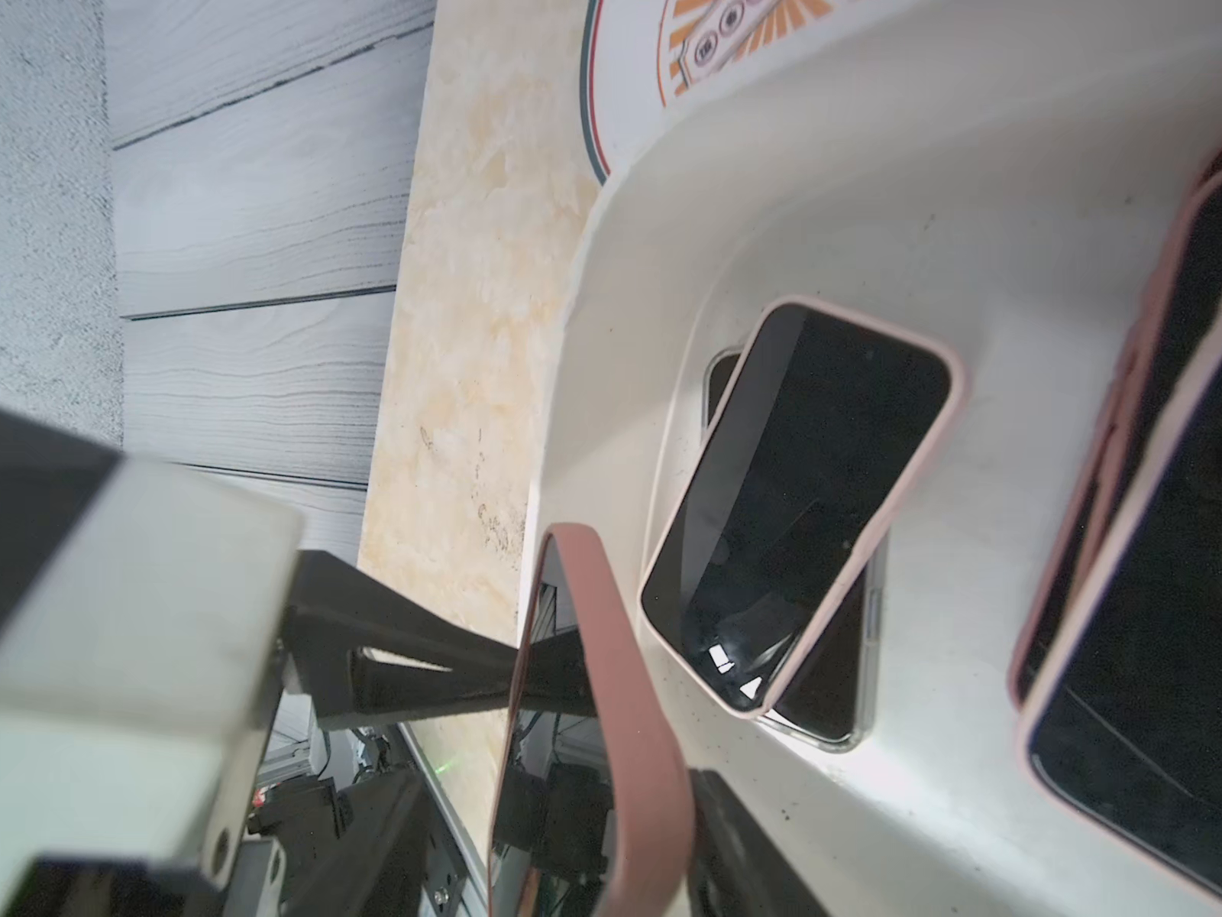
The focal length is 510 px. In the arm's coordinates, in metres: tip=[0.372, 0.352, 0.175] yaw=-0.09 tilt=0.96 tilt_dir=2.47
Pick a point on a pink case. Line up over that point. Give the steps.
Pink case: at (871, 536)
Where the gripper would land: (868, 630)
Offset right in the picture ≈ 0.006 m
Offset up in the picture ≈ 0.034 m
Picture right, in the arm's axes = (cos(yaw), sin(yaw)) = (cos(-0.09), sin(-0.09)) = (0.996, -0.090)
Picture up, in the arm's axes = (-sin(yaw), cos(yaw)) = (0.090, 0.996)
Move = offset right · picture right + offset up · picture up = 0.006 · (0.996, -0.090) + 0.034 · (0.090, 0.996) = (0.009, 0.033) m
Goal = tip + move = (0.372, 0.352) + (0.009, 0.033) = (0.381, 0.385) m
Distance to move = √(0.009² + 0.033²) = 0.034 m
Lined up to begin with (within 0.02 m)? 0.034 ≥ 0.02, so no
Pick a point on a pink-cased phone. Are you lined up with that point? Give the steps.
Pink-cased phone: at (1084, 597)
Where the gripper would land: (868, 630)
Offset right in the picture ≈ 0.059 m
Offset up in the picture ≈ 0.025 m
Picture right, in the arm's axes = (cos(yaw), sin(yaw)) = (cos(-0.09), sin(-0.09)) = (0.996, -0.090)
Picture up, in the arm's axes = (-sin(yaw), cos(yaw)) = (0.090, 0.996)
Move = offset right · picture right + offset up · picture up = 0.059 · (0.996, -0.090) + 0.025 · (0.090, 0.996) = (0.061, 0.020) m
Goal = tip + move = (0.372, 0.352) + (0.061, 0.020) = (0.433, 0.372) m
Distance to move = √(0.061² + 0.020²) = 0.064 m
Lined up (within 0.02 m)? 0.064 ≥ 0.02, so no
